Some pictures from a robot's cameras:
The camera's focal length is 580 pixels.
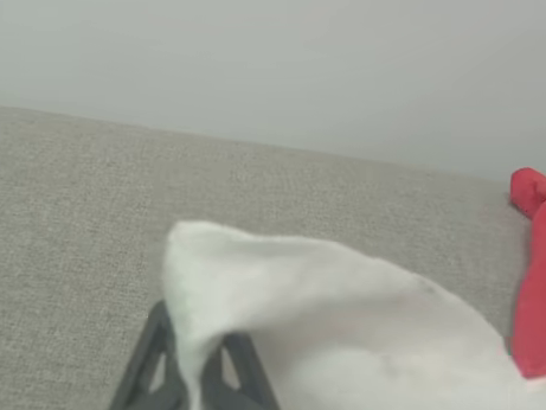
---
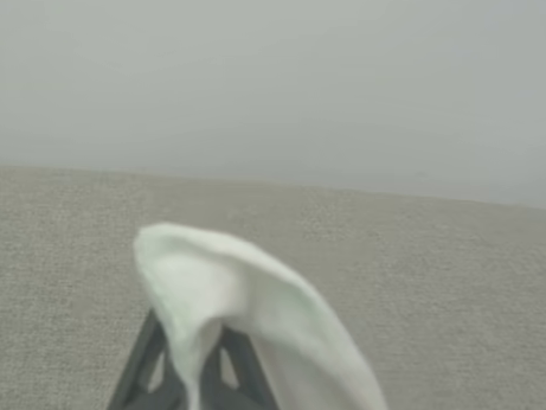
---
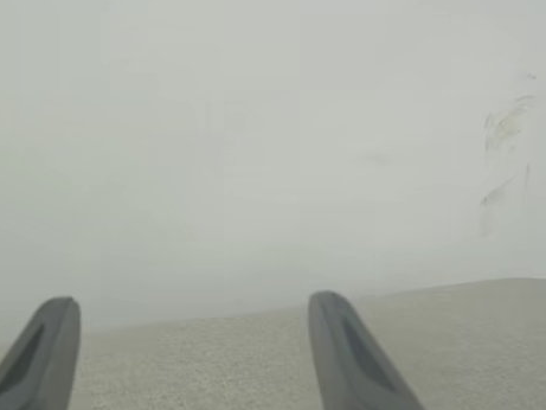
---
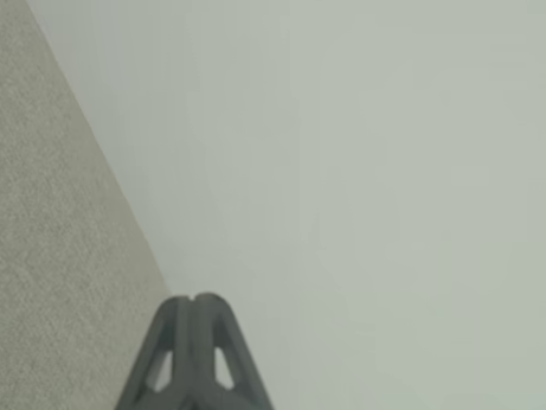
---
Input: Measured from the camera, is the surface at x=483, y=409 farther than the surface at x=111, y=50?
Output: yes
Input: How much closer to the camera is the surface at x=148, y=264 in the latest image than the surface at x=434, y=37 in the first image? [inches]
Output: 4.6 inches
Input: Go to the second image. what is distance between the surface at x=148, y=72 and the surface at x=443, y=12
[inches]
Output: 10.2 inches
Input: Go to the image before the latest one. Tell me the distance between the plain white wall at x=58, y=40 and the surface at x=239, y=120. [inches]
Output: 6.8 inches
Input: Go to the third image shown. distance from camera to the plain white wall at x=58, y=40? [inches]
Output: 17.0 inches
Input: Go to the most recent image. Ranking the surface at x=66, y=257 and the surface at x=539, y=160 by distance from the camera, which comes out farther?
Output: the surface at x=539, y=160
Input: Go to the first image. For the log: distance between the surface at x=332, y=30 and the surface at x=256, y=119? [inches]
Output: 4.2 inches
